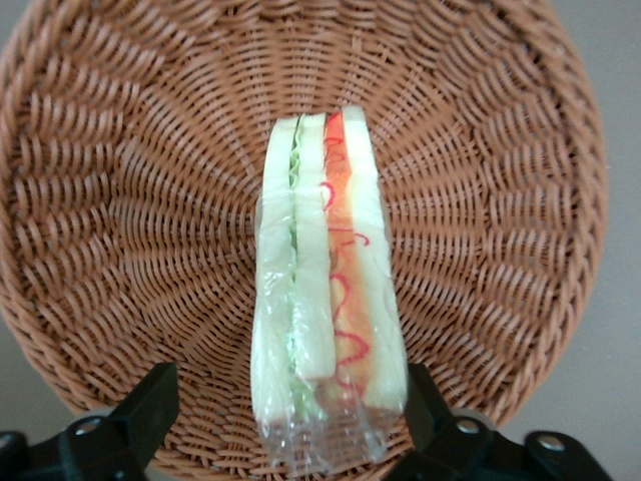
Checking the sandwich located at column 321, row 302 against the surface at column 462, row 391, the one with less depth is the sandwich located at column 321, row 302.
The surface at column 309, row 111 lies at roughly 21.6 cm from the camera.
The basket located at column 111, row 200 appears at a camera distance of 22.7 cm.
